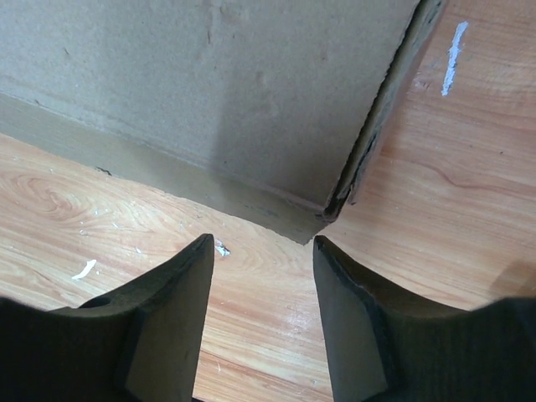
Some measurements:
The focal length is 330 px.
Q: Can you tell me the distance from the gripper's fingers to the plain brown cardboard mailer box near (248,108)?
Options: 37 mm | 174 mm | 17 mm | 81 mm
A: 81 mm
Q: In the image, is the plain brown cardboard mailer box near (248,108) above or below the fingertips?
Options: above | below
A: above
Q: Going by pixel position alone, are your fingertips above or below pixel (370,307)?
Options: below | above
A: above
